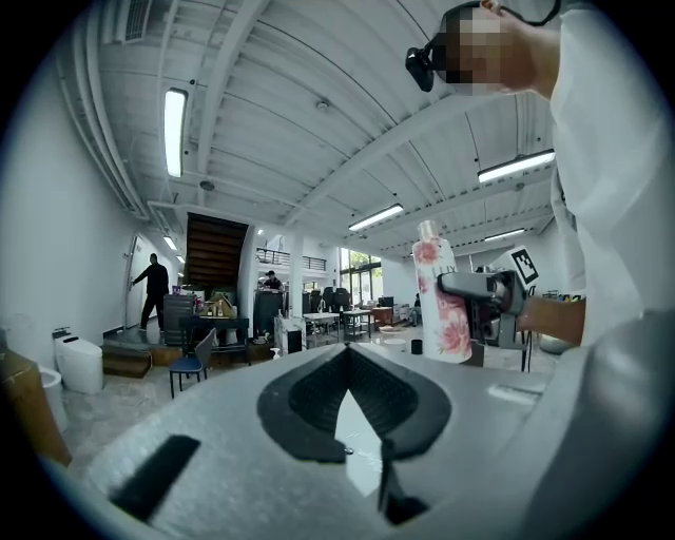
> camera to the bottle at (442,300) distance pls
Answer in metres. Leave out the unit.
0.187
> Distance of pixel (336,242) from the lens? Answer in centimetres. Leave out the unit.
440.1
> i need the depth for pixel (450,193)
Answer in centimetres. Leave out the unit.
247.2
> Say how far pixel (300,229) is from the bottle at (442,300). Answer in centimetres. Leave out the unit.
375.0
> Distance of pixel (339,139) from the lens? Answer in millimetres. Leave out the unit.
1569
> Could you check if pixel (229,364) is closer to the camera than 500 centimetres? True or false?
True
